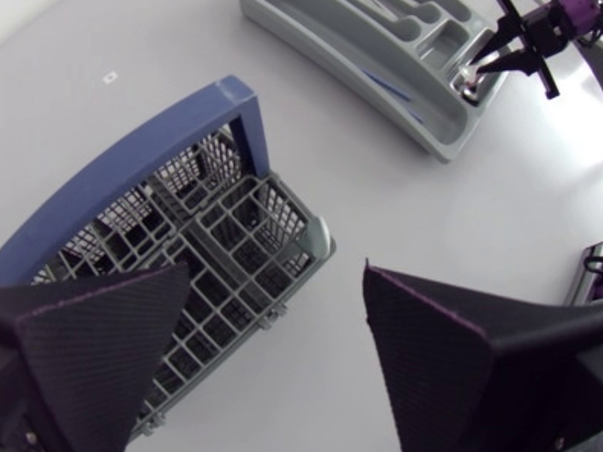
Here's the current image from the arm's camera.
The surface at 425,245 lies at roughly 34.5 centimeters from the camera.
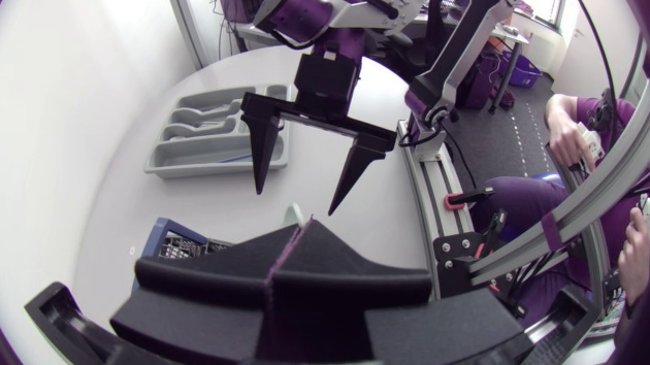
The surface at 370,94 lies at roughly 60.8 centimeters from the camera.
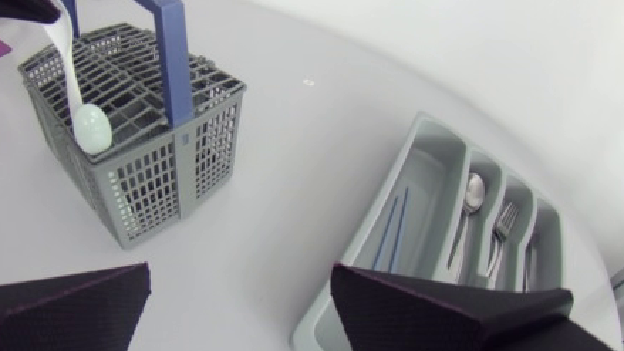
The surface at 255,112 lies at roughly 43.7 centimeters from the camera.
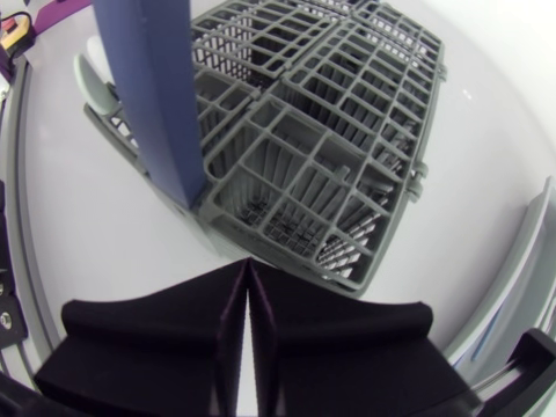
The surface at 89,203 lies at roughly 19.8 centimeters from the camera.
